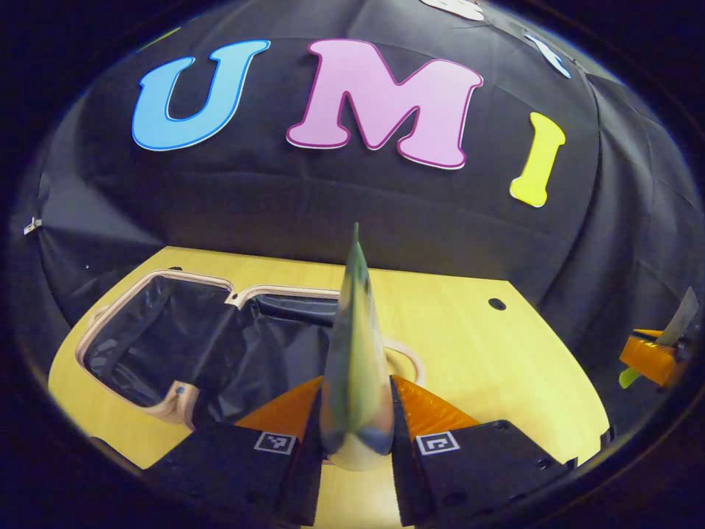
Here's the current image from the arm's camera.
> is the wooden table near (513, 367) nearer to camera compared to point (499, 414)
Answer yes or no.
No.
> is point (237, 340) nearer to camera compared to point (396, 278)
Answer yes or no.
Yes.
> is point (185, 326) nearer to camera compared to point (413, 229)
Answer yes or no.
Yes.
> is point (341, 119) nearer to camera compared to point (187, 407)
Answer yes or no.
No.
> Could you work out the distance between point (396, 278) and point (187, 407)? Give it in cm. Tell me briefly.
Estimated: 55.2 centimetres.
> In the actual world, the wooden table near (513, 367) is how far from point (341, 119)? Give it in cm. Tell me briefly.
roughly 61.8 centimetres
